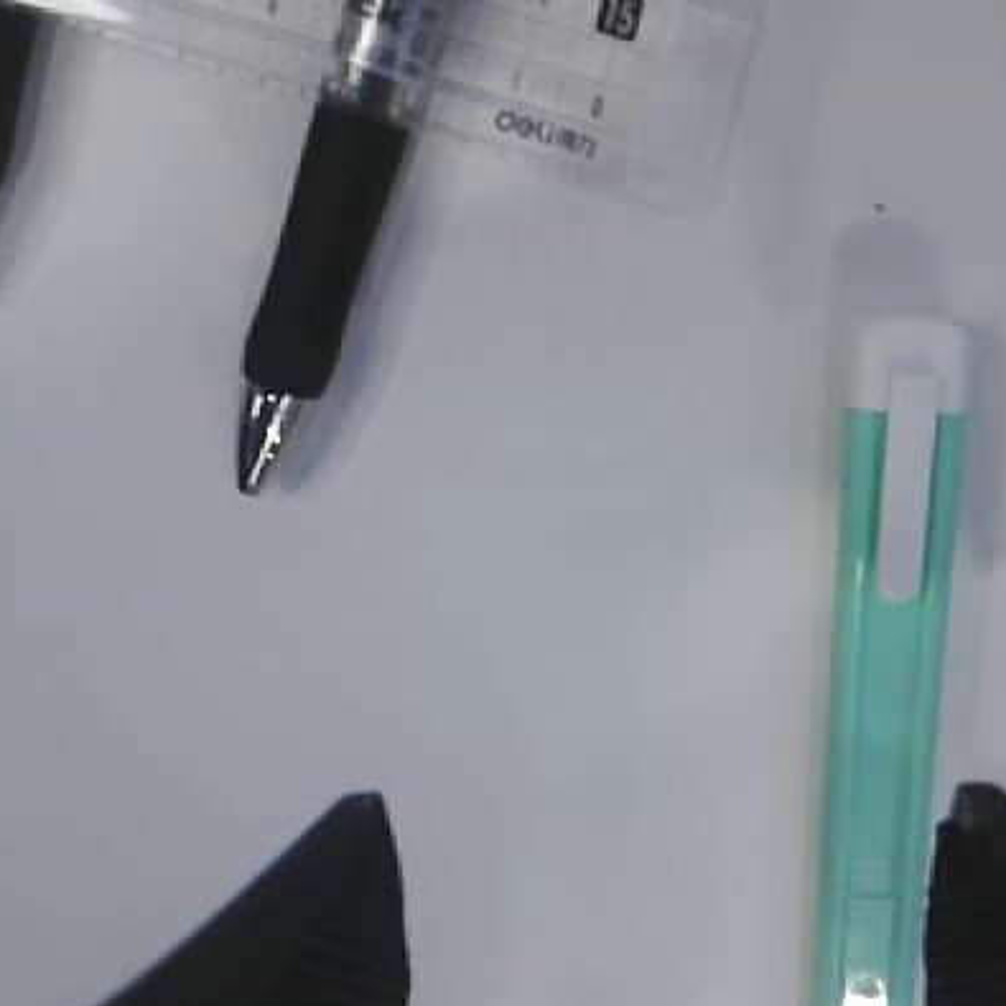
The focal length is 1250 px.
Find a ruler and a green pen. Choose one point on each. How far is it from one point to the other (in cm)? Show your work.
Ruler: at (620, 90), depth: about 16.0 cm
Green pen: at (907, 413), depth: about 16.0 cm
Offset across the image: about 5.5 cm
Depth offset = 16.0 - 16.0 = 0.0 cm
Straight-line distance = sqrt(offset across the image^2 + depth offset^2) = sqrt(5.5^2 + 0.0^2) = 5.5 cm
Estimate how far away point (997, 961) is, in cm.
10.0
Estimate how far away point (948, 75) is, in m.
0.160
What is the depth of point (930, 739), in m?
0.177
